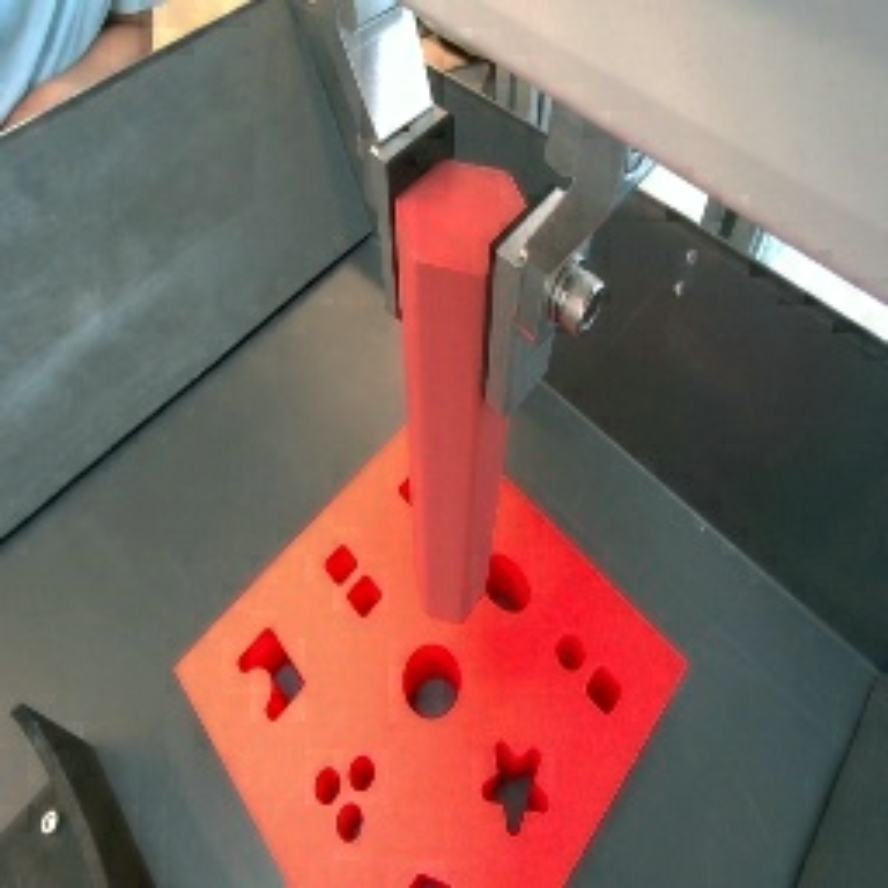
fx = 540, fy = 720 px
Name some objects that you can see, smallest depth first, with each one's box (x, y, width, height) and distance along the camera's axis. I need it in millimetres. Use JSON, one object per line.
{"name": "red board with holes", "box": [177, 437, 506, 451], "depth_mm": 317}
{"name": "black plastic bracket", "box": [0, 704, 153, 184], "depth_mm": 339}

